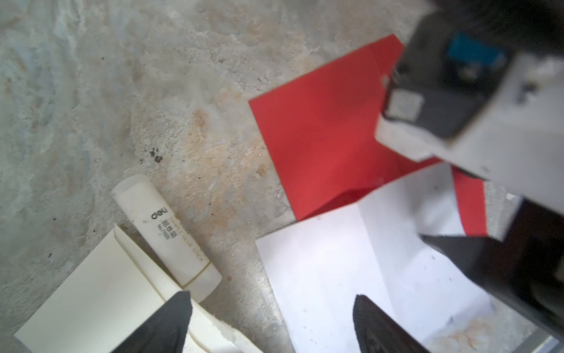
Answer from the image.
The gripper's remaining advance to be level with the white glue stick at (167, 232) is 53 millimeters.
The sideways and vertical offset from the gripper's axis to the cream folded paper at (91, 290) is 146 millimeters left and 54 millimeters down.
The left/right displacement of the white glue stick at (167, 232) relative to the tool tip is 73 millimeters left.
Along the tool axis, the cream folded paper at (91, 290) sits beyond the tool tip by 49 millimeters.
